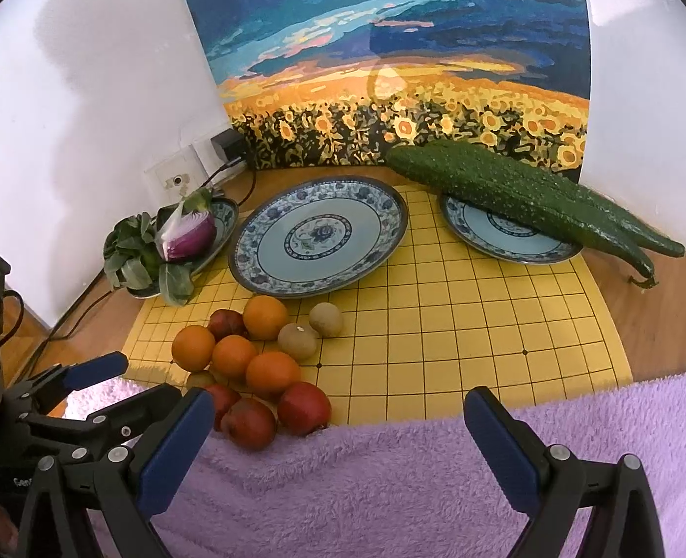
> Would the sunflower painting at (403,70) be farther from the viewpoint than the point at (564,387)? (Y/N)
Y
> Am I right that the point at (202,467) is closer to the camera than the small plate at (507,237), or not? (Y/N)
Y
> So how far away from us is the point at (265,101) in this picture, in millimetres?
374 millimetres
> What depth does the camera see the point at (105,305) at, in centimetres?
34.0 centimetres
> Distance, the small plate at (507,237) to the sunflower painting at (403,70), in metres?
0.216 metres
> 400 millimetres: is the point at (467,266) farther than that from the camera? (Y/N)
N
